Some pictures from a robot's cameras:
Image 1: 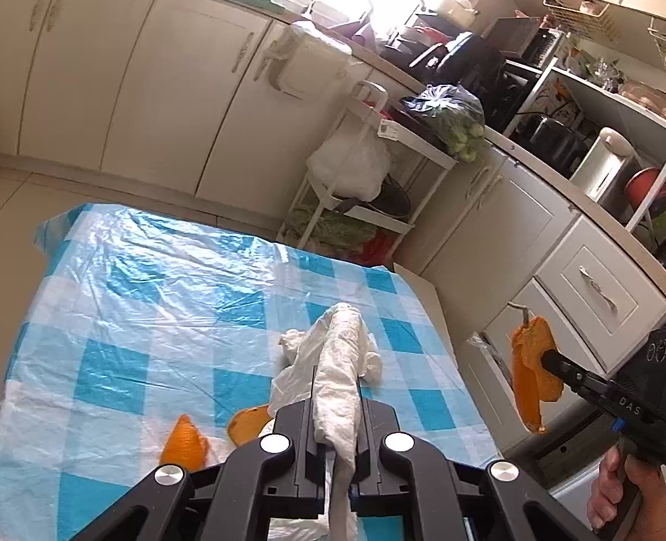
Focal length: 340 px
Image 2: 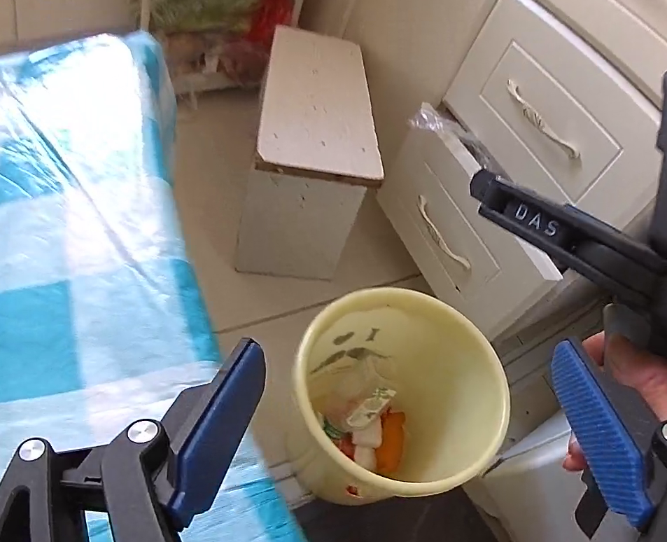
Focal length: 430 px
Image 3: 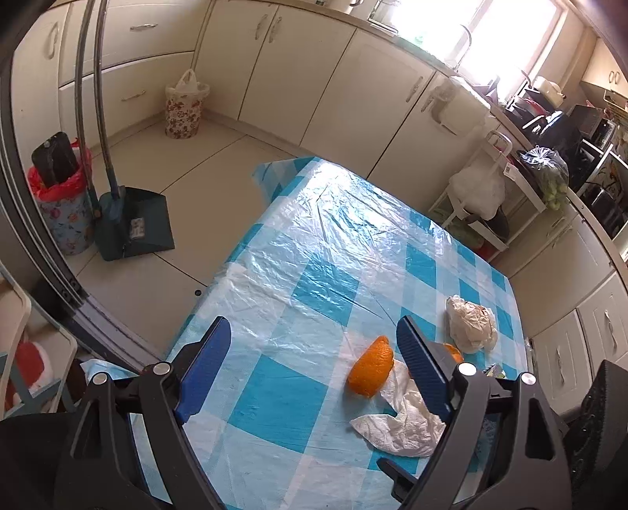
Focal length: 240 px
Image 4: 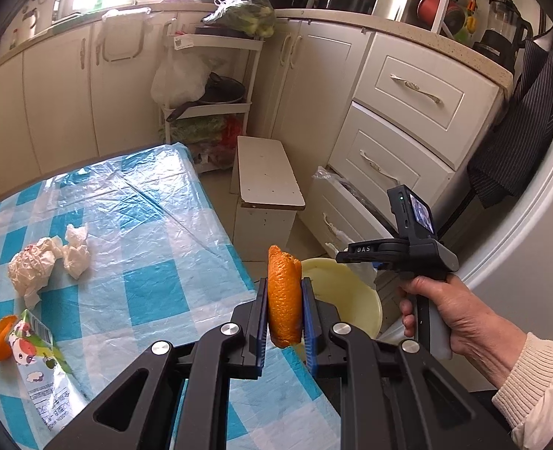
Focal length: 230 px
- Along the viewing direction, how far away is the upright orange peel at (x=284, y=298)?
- 100 millimetres
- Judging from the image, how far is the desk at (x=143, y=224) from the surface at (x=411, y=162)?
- 522 millimetres
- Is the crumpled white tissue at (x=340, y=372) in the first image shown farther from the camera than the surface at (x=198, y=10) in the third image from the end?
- no
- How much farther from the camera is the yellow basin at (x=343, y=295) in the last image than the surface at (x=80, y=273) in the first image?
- 256 millimetres
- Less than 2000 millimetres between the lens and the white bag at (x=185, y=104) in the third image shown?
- yes
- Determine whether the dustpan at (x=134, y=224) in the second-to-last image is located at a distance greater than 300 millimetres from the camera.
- yes
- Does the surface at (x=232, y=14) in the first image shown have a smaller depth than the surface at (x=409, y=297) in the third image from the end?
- no
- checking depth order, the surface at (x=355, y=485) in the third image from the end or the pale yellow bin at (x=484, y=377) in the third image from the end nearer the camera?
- the surface at (x=355, y=485) in the third image from the end
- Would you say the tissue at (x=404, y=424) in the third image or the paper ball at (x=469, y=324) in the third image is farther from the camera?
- the paper ball
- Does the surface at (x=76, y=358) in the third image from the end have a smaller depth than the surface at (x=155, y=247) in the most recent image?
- yes
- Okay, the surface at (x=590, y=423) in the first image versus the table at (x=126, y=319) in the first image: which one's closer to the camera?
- the table at (x=126, y=319) in the first image
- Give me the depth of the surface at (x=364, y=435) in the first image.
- 76 millimetres
